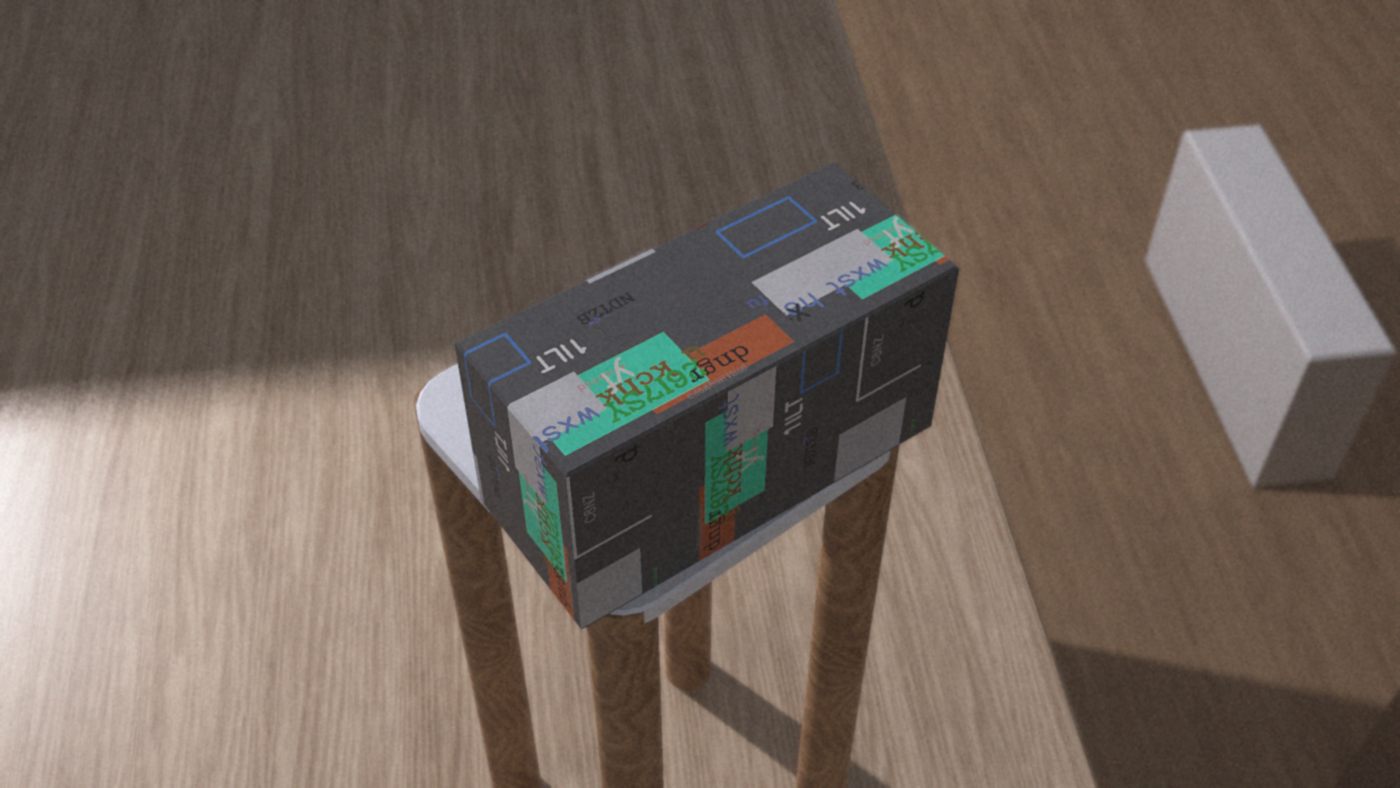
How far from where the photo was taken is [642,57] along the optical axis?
1014mm

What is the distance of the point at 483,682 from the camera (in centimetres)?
58.0

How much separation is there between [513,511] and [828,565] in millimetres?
133

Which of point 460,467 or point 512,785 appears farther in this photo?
point 512,785

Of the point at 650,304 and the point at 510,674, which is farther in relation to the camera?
the point at 510,674

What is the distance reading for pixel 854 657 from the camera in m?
0.548

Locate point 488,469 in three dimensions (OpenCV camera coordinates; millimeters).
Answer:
(-58, 21, 424)

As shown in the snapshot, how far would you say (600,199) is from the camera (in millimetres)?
920

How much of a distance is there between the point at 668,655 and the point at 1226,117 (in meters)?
1.951

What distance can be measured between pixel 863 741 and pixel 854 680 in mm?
129

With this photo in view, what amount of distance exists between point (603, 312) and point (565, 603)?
81mm

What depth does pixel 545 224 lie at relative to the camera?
90.5cm

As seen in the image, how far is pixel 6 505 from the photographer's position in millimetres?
765

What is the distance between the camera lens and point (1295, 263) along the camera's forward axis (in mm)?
1808

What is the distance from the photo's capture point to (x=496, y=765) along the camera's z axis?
62.9 centimetres

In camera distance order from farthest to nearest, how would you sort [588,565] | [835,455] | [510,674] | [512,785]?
[512,785] > [510,674] > [835,455] > [588,565]

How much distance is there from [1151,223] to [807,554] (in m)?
1.606

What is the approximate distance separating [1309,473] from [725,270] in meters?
1.639

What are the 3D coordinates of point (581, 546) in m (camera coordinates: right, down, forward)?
(-0.030, 0.039, 0.390)

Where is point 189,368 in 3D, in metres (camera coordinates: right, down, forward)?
(-0.276, -0.014, 0.827)

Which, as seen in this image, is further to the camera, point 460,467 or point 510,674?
point 510,674

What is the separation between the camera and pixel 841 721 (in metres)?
0.581

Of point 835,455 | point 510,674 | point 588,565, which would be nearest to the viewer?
point 588,565
